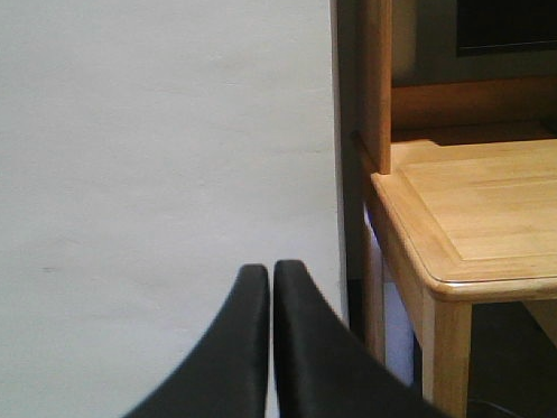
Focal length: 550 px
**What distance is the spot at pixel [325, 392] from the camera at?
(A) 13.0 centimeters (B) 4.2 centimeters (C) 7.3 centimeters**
C

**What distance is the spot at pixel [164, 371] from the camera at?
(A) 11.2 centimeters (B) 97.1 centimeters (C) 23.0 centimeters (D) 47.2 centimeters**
B

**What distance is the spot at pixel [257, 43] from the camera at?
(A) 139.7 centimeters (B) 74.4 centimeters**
B

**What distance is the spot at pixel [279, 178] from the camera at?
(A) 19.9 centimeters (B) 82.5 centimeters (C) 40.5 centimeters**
B

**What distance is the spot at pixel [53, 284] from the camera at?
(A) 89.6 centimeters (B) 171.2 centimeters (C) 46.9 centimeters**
A

